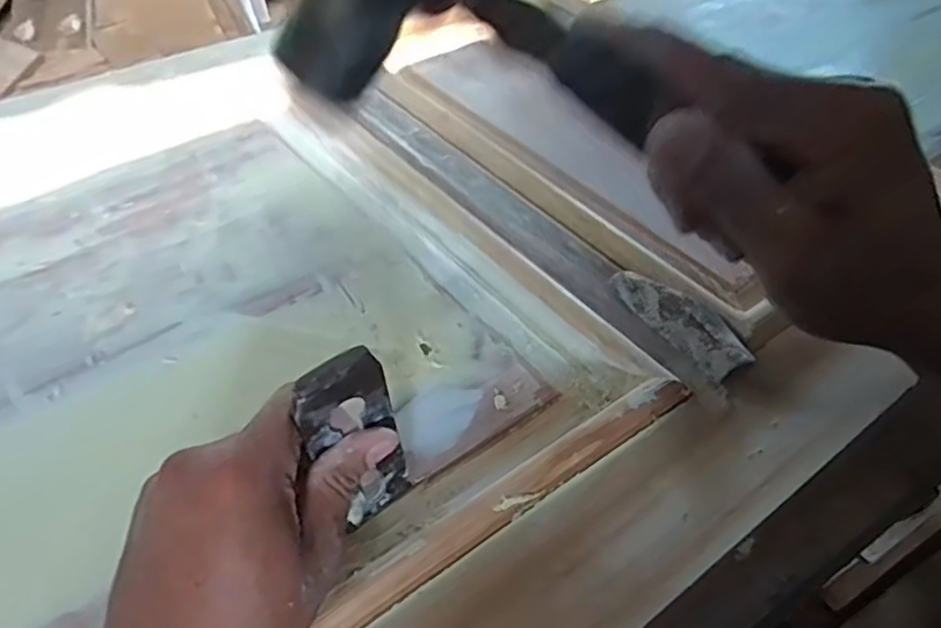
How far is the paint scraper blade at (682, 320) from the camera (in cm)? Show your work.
Edge pixels: (622, 270), (738, 370)
Actual span ≈ 10.1 cm
Span in the image = √((738 − 622)² + (370 − 270)²) = 153 px
Focal length ≈ 660 px
Depth = focal length × actual span ÷ span in the image = 660 × 10.1 ÷ 153 = 43.6 cm
